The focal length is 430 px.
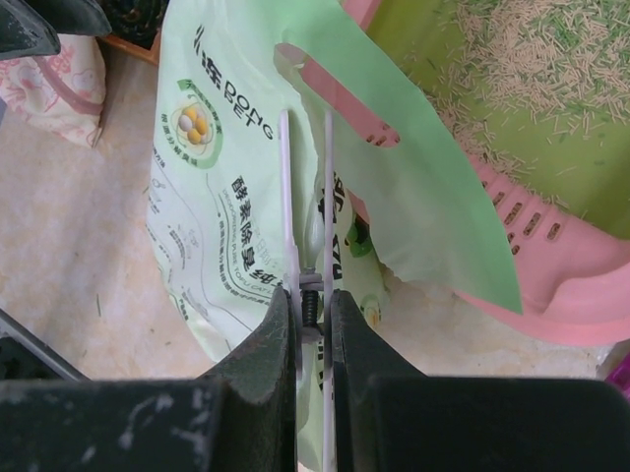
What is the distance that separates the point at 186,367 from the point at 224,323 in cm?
22.2

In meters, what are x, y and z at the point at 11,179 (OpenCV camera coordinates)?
(-0.412, -0.077, 0.593)

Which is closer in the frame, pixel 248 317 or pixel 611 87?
pixel 248 317

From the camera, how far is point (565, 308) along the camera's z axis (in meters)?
0.221

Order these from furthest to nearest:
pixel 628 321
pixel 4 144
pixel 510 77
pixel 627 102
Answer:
pixel 4 144 > pixel 510 77 > pixel 627 102 > pixel 628 321

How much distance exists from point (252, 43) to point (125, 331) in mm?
415

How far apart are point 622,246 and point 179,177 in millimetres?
258

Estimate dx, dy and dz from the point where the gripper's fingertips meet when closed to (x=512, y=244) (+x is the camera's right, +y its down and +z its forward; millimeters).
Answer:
(112, -17, 93)

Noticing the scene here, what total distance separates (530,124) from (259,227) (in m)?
0.241

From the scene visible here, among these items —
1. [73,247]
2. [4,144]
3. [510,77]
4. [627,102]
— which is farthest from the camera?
[4,144]

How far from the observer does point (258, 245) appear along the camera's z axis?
0.698 feet

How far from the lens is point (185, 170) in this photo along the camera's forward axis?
0.846 ft

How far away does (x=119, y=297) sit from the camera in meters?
0.492

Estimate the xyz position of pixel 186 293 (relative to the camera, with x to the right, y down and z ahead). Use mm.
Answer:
(-84, 38, 284)

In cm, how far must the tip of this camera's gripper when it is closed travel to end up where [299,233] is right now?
2.5

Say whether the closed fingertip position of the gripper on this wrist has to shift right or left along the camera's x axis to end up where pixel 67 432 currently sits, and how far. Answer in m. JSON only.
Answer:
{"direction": "left", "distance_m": 0.022}

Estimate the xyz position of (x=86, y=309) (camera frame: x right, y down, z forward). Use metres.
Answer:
(-0.270, 0.087, 0.513)

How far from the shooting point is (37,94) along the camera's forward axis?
486mm

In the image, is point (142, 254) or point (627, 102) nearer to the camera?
point (627, 102)

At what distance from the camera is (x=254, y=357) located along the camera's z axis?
87mm

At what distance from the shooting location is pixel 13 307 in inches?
22.43

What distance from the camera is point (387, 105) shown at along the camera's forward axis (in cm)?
15.0

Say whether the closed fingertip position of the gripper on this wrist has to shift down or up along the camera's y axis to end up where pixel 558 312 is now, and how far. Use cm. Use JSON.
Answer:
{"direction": "down", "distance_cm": 2.0}

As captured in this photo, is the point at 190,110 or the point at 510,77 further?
the point at 510,77

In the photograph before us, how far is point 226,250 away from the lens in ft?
0.783

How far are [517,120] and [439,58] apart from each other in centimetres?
8.6

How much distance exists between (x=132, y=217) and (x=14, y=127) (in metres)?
0.265
